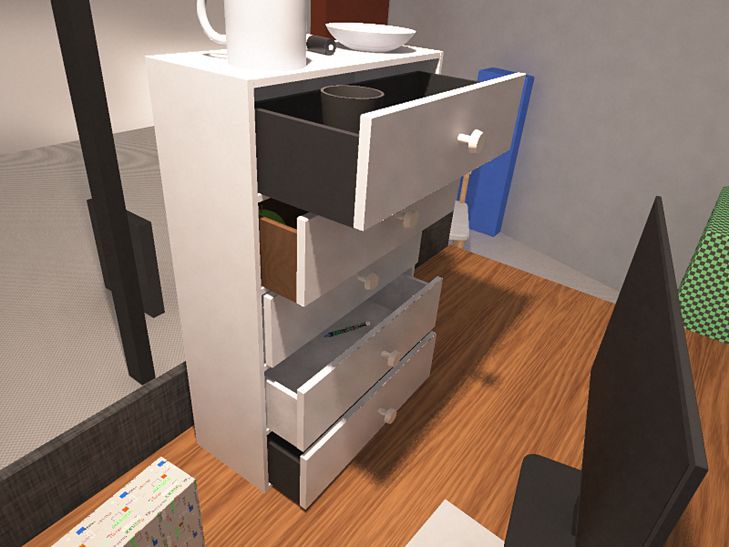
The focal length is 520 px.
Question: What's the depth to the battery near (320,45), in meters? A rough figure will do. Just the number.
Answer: 0.69

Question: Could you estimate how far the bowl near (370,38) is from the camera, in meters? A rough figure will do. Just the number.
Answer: 0.72

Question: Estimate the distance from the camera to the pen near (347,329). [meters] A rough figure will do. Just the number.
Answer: 0.98

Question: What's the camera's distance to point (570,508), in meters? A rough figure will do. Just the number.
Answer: 0.83

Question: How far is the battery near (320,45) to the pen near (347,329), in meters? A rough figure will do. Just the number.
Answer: 0.51

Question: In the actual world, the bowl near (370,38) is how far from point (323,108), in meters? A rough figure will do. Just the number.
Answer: 0.23

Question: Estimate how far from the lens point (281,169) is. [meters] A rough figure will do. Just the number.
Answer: 0.55

